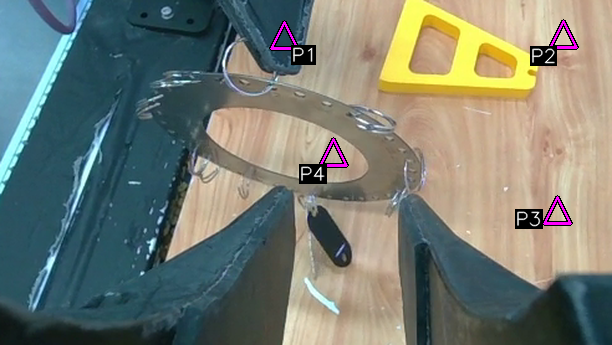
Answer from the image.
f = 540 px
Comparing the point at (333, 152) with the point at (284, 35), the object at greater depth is the point at (333, 152).
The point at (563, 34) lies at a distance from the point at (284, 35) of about 35.8 cm.
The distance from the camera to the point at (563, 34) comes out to 45.7 cm.
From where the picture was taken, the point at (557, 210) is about 38.9 cm away.
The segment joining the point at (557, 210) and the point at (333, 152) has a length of 17.7 cm.
